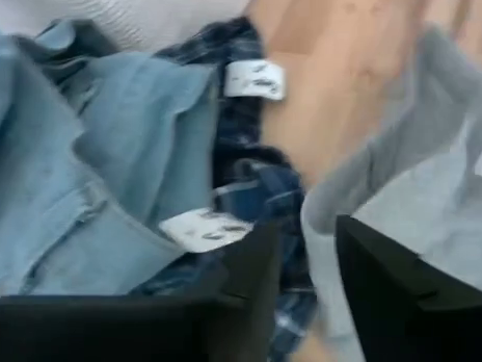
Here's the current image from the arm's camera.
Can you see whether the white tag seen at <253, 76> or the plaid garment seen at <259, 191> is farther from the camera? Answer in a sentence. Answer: I'd go with the white tag.
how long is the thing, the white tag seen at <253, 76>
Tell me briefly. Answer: Roughly 5.0 centimetres.
